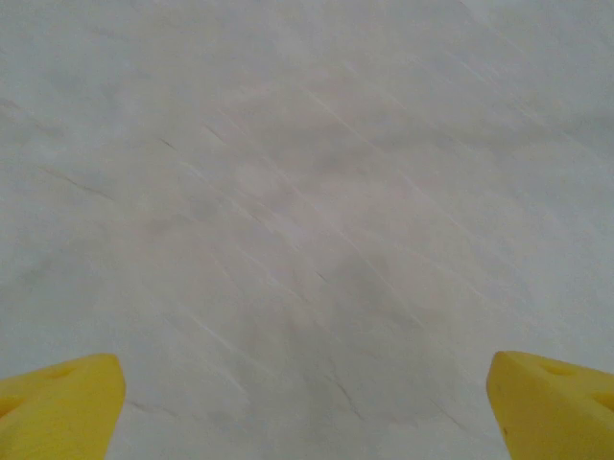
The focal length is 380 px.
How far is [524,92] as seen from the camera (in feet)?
0.544

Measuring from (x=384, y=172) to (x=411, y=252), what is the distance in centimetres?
3.7

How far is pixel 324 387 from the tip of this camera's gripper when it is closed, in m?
0.075

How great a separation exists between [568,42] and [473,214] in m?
0.089

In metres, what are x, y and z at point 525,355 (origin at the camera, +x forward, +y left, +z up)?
(0.084, -0.050, -0.028)

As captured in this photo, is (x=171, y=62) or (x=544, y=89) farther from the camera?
(x=171, y=62)

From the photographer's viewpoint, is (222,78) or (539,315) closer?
(539,315)

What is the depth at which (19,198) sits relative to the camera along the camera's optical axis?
0.628ft

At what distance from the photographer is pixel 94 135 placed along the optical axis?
0.623 feet

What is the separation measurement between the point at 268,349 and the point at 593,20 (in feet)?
0.673

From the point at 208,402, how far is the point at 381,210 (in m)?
0.115

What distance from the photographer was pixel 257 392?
0.538 ft

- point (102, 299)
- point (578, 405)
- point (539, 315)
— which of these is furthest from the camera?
point (102, 299)

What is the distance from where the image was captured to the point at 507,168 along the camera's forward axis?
16.3 cm

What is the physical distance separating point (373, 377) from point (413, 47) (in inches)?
5.93

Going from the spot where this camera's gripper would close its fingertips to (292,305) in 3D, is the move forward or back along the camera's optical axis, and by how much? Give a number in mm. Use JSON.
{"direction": "forward", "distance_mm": 74}

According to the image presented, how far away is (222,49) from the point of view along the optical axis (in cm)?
18.9

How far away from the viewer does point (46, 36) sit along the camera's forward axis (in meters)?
0.202

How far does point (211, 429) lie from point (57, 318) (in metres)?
0.093

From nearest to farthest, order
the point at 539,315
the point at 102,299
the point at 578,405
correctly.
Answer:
the point at 578,405 → the point at 539,315 → the point at 102,299

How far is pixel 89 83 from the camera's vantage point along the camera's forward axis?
0.195m

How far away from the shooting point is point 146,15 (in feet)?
0.647

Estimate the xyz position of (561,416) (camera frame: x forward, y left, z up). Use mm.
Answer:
(68, -48, -34)

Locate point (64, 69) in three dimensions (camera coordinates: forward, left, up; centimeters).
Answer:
(19.8, 12.6, 8.6)

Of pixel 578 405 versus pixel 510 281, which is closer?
pixel 578 405

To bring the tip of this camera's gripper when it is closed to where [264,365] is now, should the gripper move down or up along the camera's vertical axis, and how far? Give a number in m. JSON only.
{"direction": "down", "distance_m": 0.024}

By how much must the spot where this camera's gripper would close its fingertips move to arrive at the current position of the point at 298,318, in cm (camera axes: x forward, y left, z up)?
(7.3, 0.2, -0.3)
